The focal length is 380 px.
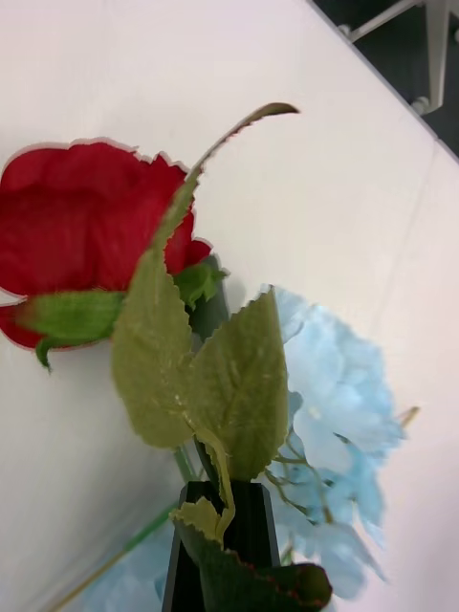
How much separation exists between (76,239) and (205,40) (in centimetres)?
14.6

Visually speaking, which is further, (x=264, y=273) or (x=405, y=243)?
(x=405, y=243)

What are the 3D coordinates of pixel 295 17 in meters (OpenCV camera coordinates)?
(0.042, -0.181, 0.232)

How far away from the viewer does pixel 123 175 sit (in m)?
0.149

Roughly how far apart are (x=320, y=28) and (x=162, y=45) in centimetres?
11.4

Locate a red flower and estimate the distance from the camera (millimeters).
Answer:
(85, 238), 142 millimeters

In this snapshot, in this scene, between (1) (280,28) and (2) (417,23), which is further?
(2) (417,23)

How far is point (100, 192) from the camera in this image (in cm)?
14.6

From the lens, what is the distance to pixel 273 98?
0.753 ft

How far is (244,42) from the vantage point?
218 mm

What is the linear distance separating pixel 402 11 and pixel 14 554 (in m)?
1.501

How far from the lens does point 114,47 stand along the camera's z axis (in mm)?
185

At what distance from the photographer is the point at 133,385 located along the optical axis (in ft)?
0.375

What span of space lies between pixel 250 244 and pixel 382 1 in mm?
1416

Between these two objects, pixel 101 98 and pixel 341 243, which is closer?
pixel 101 98

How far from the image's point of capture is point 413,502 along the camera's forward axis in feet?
1.057

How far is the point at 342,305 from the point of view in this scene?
0.268 m

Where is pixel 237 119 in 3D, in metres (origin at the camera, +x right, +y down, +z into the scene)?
(0.006, -0.110, 0.219)
